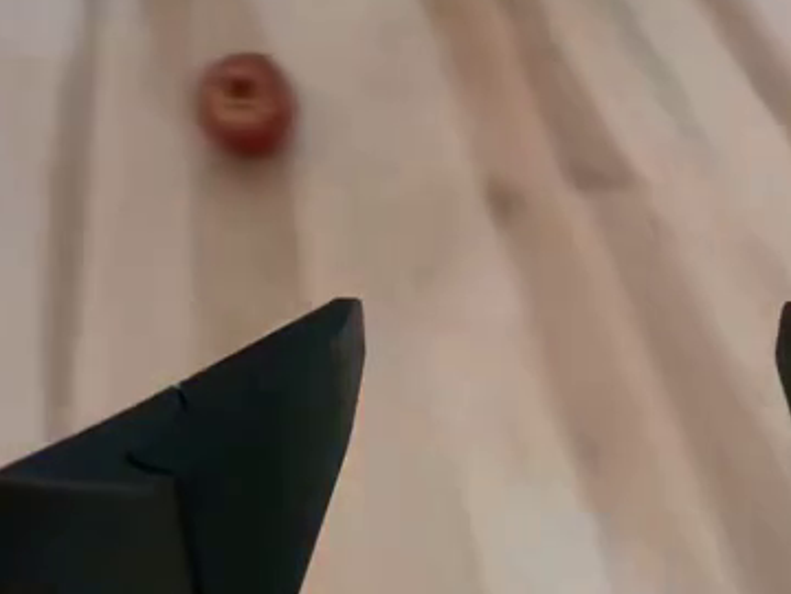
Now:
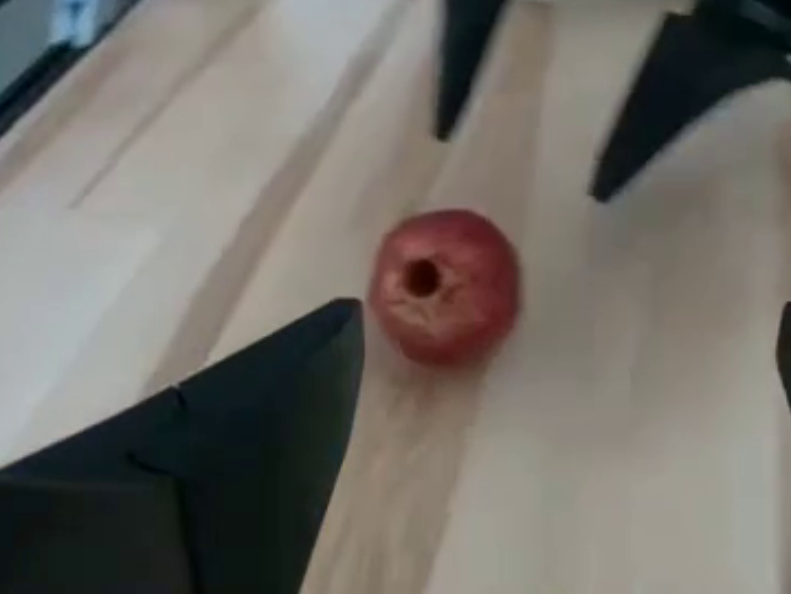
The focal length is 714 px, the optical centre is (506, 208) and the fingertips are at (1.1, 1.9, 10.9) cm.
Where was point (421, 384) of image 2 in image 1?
[251, 172]
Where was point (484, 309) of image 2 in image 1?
[278, 106]
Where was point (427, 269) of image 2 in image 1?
[243, 83]
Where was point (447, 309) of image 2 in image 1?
[263, 105]
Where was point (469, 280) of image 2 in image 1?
[267, 89]
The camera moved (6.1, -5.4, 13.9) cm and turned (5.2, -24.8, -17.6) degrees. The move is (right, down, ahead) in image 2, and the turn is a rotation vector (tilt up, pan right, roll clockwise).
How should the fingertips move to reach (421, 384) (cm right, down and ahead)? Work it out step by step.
Same point in image 1: (251, 172)
Lens distortion: small
Without the rotation = (251, 172) rotated by (-5.2, 24.8, 17.6) degrees = (578, 212)
Parallax in y = 212 - 384 = -172 px
Pixels from centre = 212 - 208 = 4 px
Depth = (focal length * move down - pixels from centre * move ahead) / parallax = (714 * (-5.4) - 4 * 13.9) / (-172) = (-3855.6 - 55.6) / (-172) = -3911.2 / (-172) = 22.7 cm
Right of the camera = (x - centre x) * depth / focal length = (421 - 506) * 22.7 / 714 = -2.7 cm
Down from the camera = (y - centre y) * depth / focal length = (384 - 208) * 22.7 / 714 = 5.6 cm
Offset = (right, down, depth) - fingertips = (-2.7, 5.6, 22.7) - (1.1, 1.9, 10.9) = (-3.8, 3.7, 11.8) cm
Between the fingers? no
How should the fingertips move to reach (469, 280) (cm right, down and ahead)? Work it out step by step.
Same point in image 1: (267, 89)
Lens distortion: small
Without the rotation = (267, 89) rotated by (-5.2, 24.8, 17.6) degrees = (616, 141)
Parallax in x = 616 - 469 = 147 px
Pixels from centre = 616 - 506 = 110 px
Depth = (focal length * move right - pixels from centre * move ahead) / parallax = (714 * 6.1 - 110 * 13.9) / 147 = (4355.4 - 1529) / 147 = 2826.4 / 147 = 19.2 cm
Right of the camera = (x - centre x) * depth / focal length = (469 - 506) * 19.2 / 714 = -1.0 cm
Down from the camera = (y - centre y) * depth / focal length = (280 - 208) * 19.2 / 714 = 1.9 cm
Offset = (right, down, depth) - fingertips = (-1.0, 1.9, 19.2) - (1.1, 1.9, 10.9) = (-2.1, 0.0, 8.3) cm
Between the fingers? no
